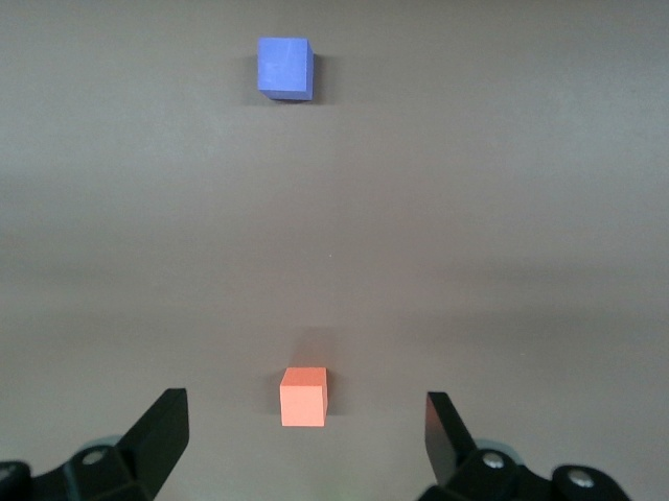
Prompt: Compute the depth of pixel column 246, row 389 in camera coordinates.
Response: I'd say 0.635m.

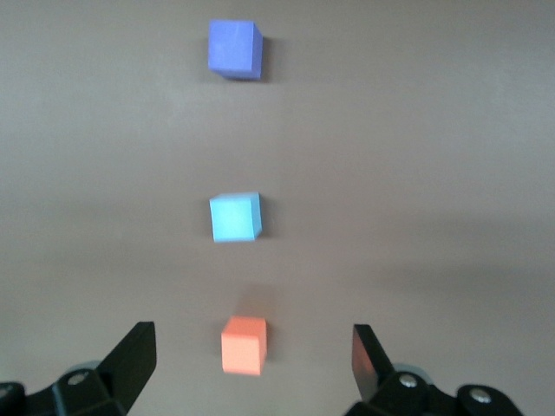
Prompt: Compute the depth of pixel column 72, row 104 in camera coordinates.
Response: I'd say 0.544m.

